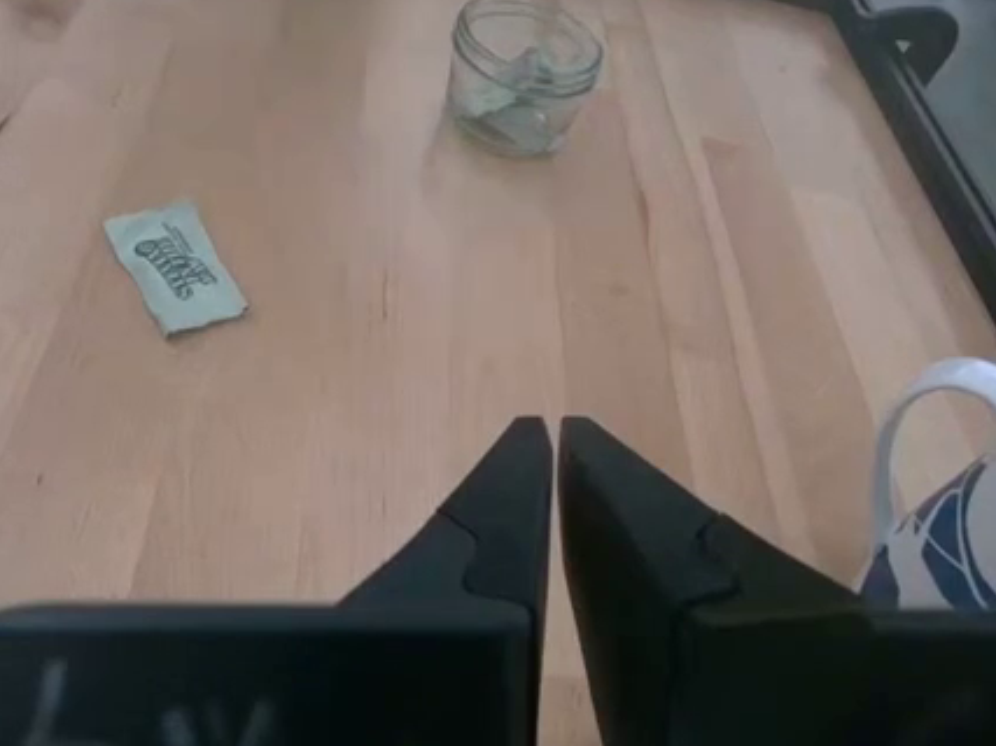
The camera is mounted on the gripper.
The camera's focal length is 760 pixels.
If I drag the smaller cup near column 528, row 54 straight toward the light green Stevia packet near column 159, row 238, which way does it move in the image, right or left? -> Left
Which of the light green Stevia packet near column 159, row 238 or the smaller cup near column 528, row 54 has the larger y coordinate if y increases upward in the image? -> The smaller cup
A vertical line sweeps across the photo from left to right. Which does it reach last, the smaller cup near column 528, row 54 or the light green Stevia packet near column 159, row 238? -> The smaller cup
